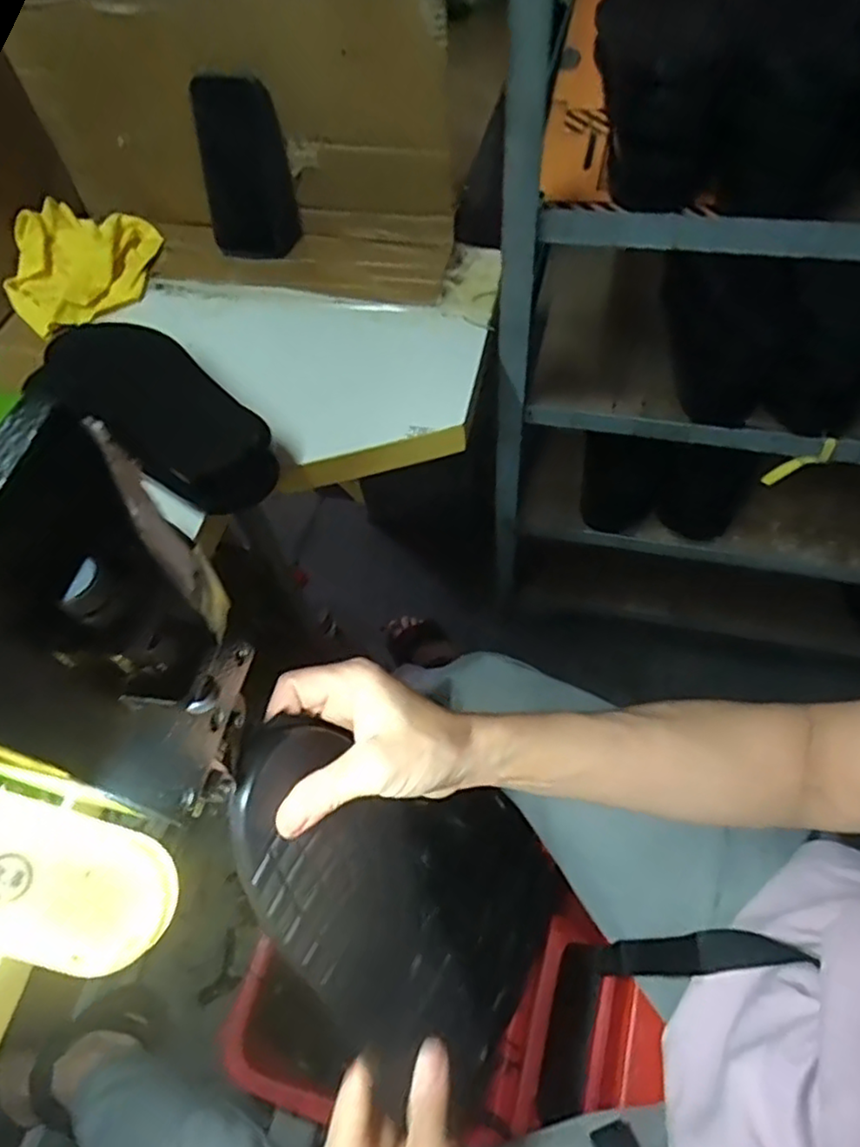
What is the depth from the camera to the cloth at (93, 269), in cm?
74.4
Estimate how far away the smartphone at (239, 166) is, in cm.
72.3
